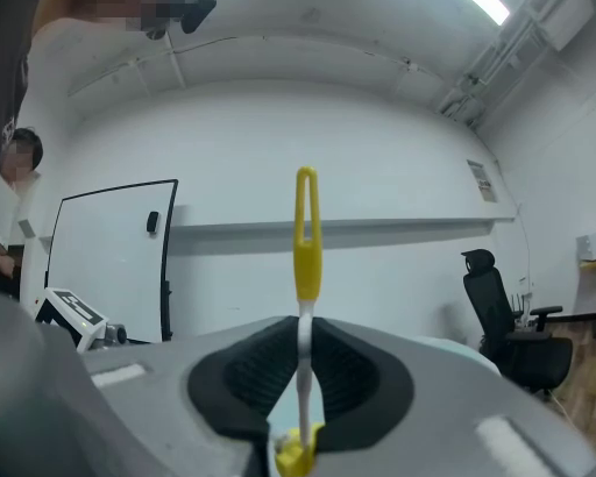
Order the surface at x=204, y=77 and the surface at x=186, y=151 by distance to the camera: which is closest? the surface at x=186, y=151
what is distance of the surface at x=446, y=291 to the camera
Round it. 1.2 metres
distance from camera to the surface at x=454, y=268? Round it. 1.3 metres
